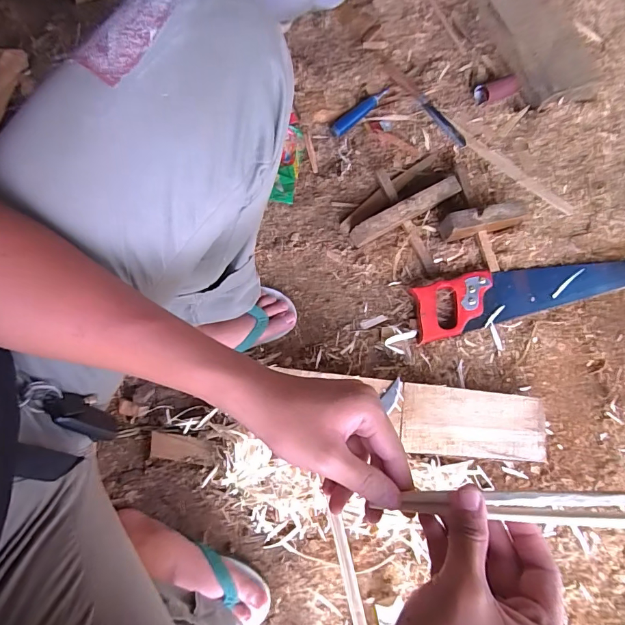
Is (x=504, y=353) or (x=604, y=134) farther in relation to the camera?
(x=604, y=134)

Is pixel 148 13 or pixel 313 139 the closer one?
pixel 148 13

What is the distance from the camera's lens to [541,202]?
2.306 feet

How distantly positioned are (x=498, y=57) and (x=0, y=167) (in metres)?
0.857

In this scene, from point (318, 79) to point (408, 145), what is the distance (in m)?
0.212

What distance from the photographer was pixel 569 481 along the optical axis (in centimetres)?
60.0

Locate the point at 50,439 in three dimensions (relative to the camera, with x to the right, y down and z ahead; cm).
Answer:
(-24.6, 11.9, 38.5)

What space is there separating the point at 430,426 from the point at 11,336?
495 millimetres

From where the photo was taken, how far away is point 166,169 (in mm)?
297

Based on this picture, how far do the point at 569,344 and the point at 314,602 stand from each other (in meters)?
0.546

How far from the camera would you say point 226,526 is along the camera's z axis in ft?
2.040

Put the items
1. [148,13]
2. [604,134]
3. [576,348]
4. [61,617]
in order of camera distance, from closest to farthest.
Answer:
[148,13], [61,617], [576,348], [604,134]

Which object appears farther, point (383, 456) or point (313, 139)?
point (313, 139)

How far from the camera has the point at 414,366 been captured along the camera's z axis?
0.641m

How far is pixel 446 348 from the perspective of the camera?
643 mm

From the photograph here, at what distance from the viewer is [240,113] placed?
0.289 metres

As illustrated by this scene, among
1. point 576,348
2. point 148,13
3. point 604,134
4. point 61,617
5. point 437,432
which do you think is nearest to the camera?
point 148,13

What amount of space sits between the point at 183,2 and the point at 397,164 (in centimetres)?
50.8

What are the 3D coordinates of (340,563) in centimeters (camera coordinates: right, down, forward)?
(3.9, 35.3, 57.8)

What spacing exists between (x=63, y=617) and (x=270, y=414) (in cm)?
23.8

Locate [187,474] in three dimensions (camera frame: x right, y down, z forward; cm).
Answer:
(-18.9, 24.5, 62.1)

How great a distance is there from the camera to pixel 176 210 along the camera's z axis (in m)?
0.316

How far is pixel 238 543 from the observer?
61.7 centimetres
